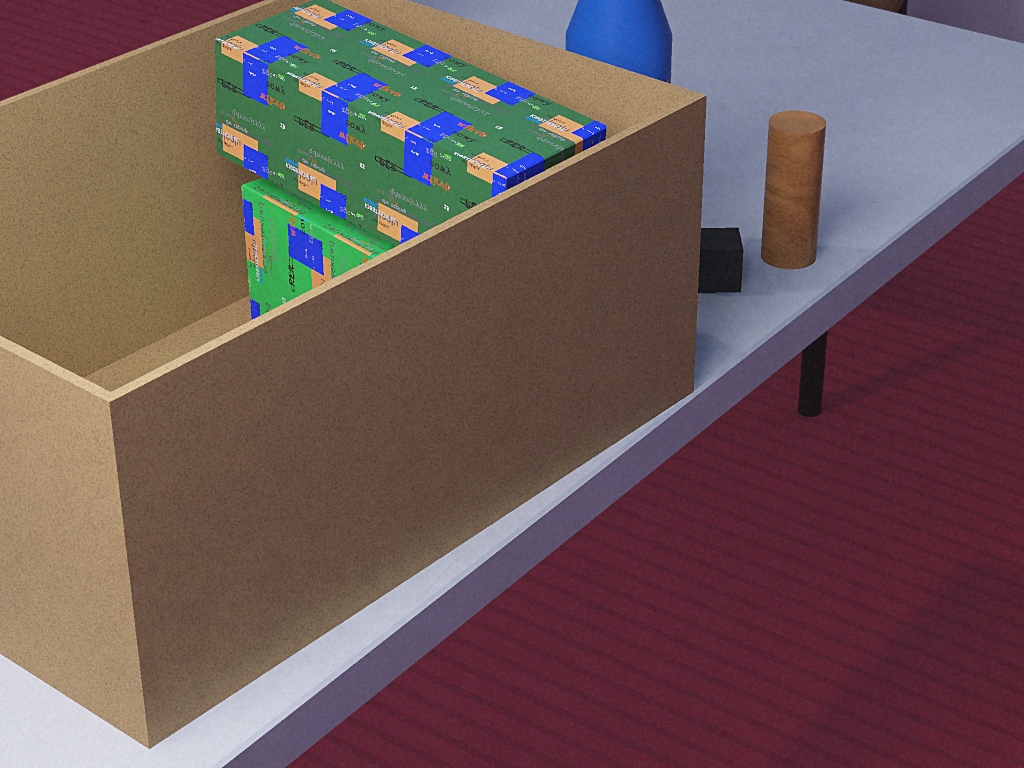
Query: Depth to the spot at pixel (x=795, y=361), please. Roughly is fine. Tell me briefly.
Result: About 2738 millimetres from the camera.
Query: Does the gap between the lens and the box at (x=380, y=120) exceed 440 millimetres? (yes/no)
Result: yes
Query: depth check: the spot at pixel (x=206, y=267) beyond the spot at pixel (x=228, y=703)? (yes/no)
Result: yes
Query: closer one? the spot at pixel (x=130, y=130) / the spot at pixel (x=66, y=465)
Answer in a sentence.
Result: The spot at pixel (x=66, y=465) is closer.
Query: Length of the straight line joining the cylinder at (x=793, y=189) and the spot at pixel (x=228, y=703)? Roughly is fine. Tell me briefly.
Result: Close to 490 millimetres.
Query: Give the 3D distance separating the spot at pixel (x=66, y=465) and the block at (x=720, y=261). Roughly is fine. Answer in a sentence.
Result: My estimate is 490 millimetres.
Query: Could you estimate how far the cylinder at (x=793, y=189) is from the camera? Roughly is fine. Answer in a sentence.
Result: The depth is 1255 millimetres.
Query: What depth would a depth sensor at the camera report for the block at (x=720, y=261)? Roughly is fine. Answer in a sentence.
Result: The depth is 1247 millimetres.
